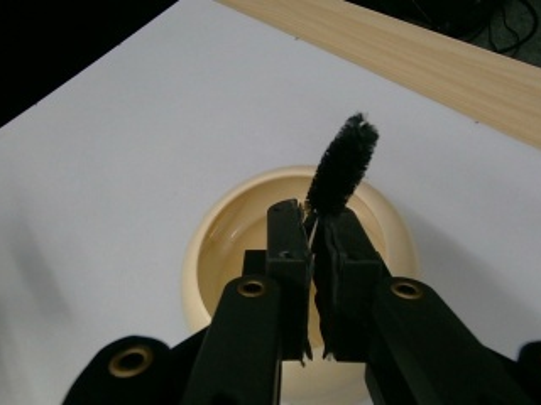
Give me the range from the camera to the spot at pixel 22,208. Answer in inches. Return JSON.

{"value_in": 14.0}

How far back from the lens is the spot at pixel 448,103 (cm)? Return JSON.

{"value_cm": 32.5}

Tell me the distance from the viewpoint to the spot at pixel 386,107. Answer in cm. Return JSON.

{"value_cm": 30.5}

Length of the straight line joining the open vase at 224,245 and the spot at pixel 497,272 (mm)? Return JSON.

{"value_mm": 165}

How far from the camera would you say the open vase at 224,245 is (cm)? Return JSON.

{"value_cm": 18.4}

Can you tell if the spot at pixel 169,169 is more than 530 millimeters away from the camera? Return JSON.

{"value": false}

